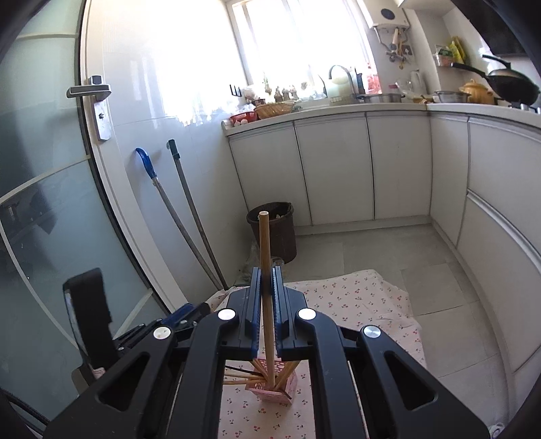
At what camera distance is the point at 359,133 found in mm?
963

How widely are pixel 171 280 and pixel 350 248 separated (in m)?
0.978

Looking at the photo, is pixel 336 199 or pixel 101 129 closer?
pixel 101 129

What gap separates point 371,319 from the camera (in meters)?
0.435

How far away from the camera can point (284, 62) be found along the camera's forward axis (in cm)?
137.4

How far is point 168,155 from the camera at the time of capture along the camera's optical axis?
706 millimetres

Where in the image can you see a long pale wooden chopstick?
(264, 250)

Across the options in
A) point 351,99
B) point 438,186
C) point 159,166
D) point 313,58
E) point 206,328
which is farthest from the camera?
point 313,58

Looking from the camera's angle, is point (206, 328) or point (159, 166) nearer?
point (206, 328)

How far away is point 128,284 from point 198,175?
2.003ft

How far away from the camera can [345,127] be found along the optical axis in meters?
0.969

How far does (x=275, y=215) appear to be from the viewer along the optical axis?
1.239m

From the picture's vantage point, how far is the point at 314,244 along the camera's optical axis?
1274mm

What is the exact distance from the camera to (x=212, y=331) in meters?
0.065

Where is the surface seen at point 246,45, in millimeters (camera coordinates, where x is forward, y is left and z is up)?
(1358, 184, 1597)

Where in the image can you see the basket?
(276, 388)

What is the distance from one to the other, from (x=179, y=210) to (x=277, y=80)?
4.639 ft

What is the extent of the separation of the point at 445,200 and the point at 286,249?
37.38 inches

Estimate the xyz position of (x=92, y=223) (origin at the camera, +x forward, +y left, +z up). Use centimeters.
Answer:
(32.7, 37.0, 0.0)
